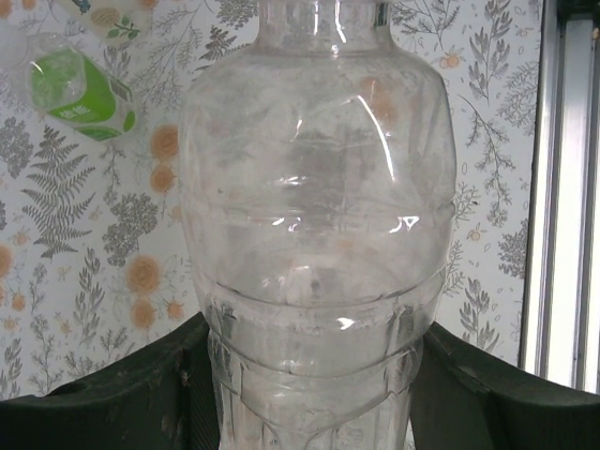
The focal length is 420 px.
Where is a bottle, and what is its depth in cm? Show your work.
Position in the image: (51, 74)
Edge pixels: (34, 106), (77, 50)
Size in pixels = √((77 - 34)² + (106 - 50)²) = 71 px
Actual size ≈ 6.4 cm
Depth = focal length × actual size / size in pixels = 420 × 6.4 / 71 = 37.9 cm
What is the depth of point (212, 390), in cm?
11.3
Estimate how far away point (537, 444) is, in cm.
5.8
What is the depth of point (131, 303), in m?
0.451
